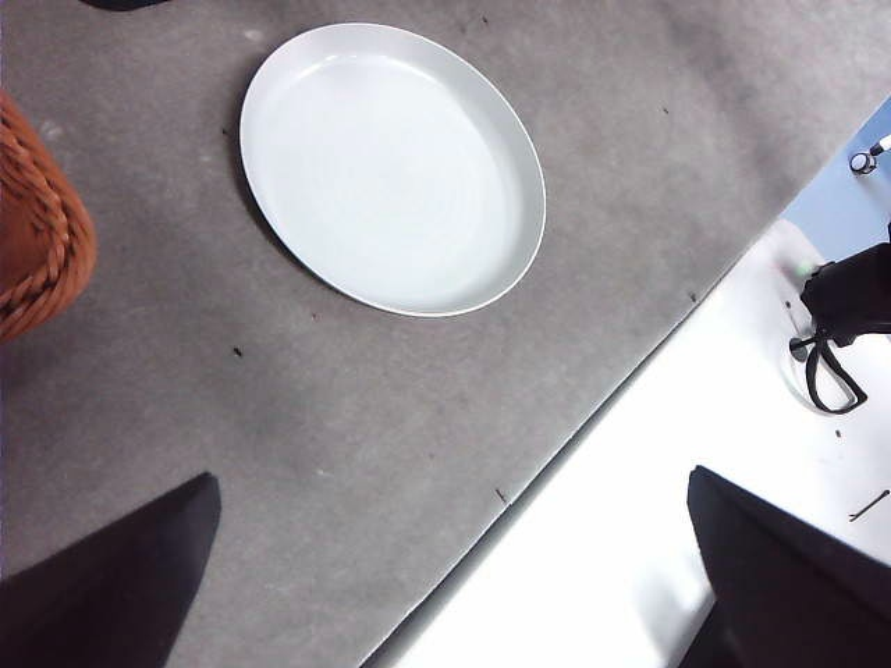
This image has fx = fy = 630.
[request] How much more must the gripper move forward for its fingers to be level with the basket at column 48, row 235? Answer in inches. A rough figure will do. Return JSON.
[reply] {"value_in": 5}
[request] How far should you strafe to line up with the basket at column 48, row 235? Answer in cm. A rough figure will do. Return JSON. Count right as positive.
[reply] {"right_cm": -15}
